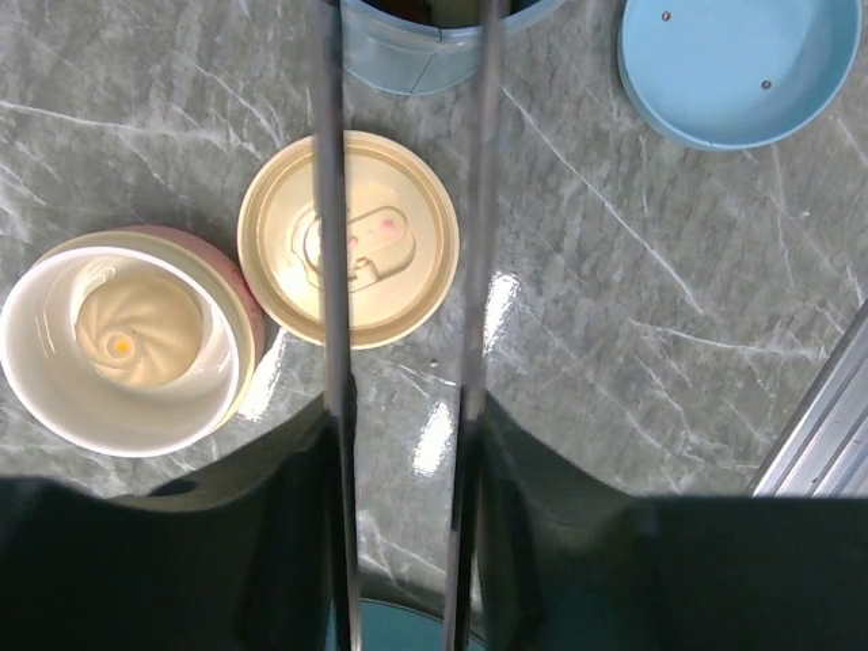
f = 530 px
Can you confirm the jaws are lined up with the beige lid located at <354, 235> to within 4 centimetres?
no
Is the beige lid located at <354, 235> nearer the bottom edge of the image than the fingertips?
No.
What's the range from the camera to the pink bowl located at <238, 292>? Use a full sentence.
From the lens, the pink bowl located at <238, 292> is about 26.9 centimetres away.
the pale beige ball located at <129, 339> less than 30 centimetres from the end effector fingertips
yes
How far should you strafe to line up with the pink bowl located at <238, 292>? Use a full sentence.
I need to move sideways to line up with the pink bowl located at <238, 292>, and the move is 9.4 centimetres to the left.
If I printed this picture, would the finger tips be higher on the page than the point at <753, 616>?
Yes.
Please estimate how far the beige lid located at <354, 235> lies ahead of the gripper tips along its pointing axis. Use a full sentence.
Depth-wise, along the approach, the beige lid located at <354, 235> lies in front of the fingers by 14.6 centimetres.
